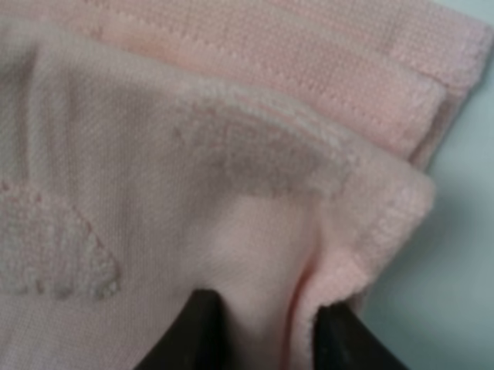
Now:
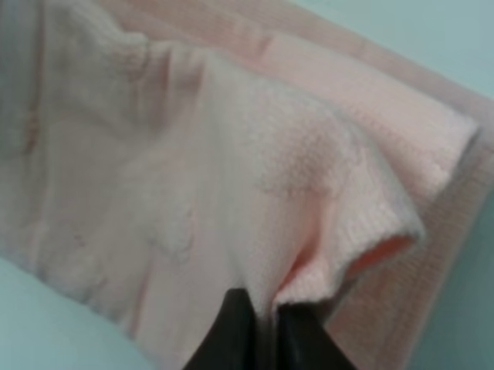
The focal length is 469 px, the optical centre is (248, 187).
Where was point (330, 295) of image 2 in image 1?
moved
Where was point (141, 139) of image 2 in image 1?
out of view
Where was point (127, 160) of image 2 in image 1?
out of view
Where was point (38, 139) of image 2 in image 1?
out of view
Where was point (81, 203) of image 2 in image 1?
out of view
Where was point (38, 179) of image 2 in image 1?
out of view
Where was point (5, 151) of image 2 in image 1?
out of view
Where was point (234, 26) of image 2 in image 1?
out of view
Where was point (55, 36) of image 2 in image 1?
out of view
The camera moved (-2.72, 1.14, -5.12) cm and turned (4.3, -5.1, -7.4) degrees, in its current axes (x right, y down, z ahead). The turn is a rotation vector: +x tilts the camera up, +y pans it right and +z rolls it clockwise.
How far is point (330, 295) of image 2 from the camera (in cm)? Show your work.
In image 1: it moved, so can't triangulate
Depth by eye: about 10.6 cm
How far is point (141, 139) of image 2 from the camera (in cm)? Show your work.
In image 1: out of view, so can't triangulate
Depth by eye: about 17.9 cm
